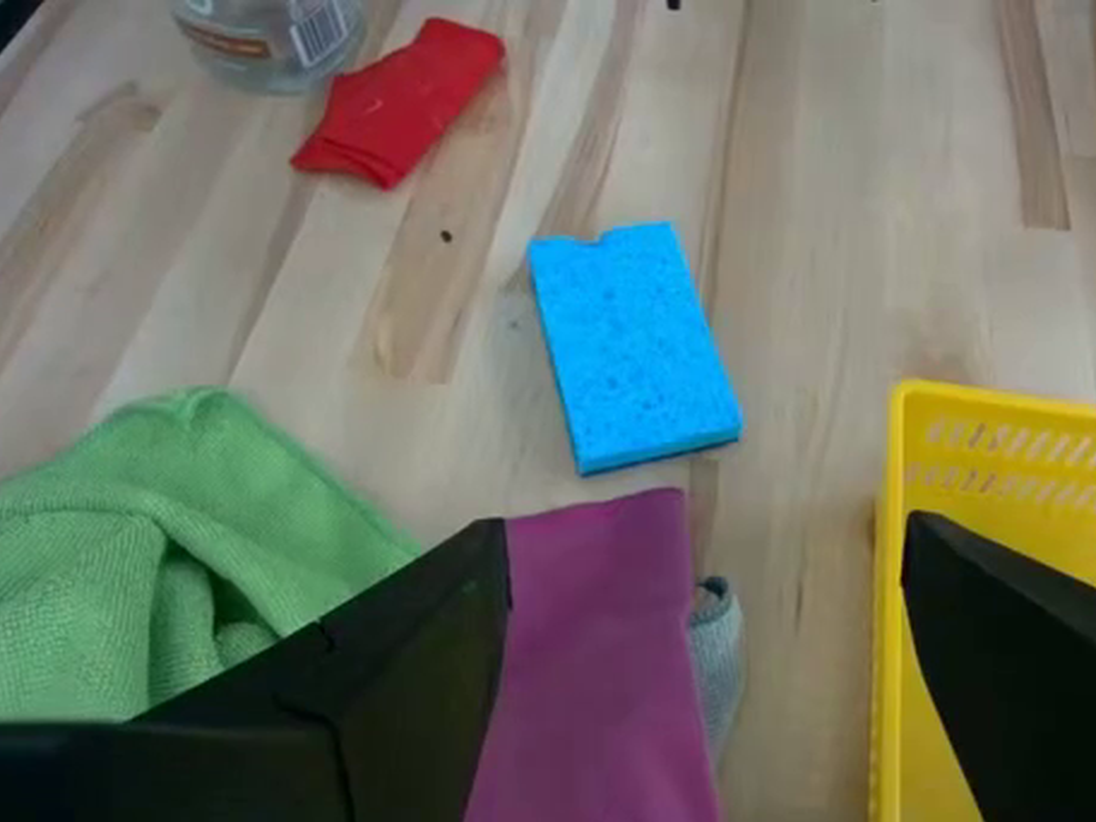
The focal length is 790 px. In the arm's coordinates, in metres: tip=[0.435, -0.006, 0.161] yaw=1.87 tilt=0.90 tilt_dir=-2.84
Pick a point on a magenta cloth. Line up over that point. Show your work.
Magenta cloth: pixel (592, 674)
Going straight down, the gripper lands at: (693, 699)
Gap right in the image ≈ -0.026 m
Gap up in the image ≈ 0.008 m
Image right, in the arm's axes = (cos(yaw), sin(yaw)) = (cos(1.87), sin(1.87)) = (-0.295, 0.956)
Image up, in the arm's axes = (-sin(yaw), cos(yaw)) = (-0.956, -0.295)
Move = gap right · image right + gap up · image up = -0.026 · (-0.295, 0.956) + 0.008 · (-0.956, -0.295) = (0.000, -0.027) m
New position = tip + move = (0.435, -0.006) + (0.000, -0.027) = (0.435, -0.033) m
Distance to move = √(0.000² + (-0.027)²) = 0.027 m
Lined up before moving (within 0.02 m)? 0.027 ≥ 0.02, so no
